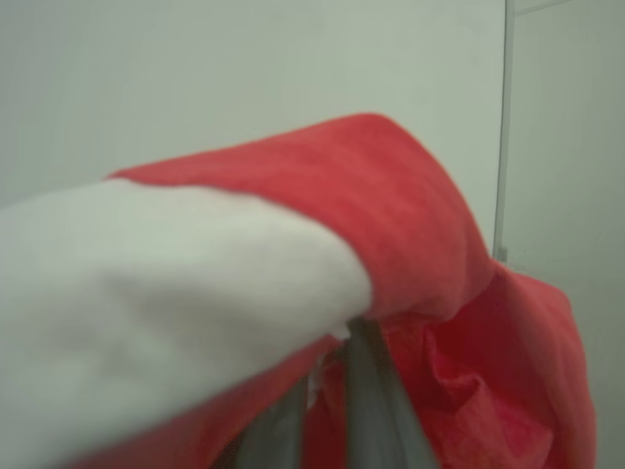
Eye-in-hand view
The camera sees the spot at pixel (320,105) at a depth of 52.8cm.
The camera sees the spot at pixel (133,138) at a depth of 41.7cm.
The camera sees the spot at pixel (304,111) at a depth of 51.8cm.
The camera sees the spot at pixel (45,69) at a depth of 35.5cm.
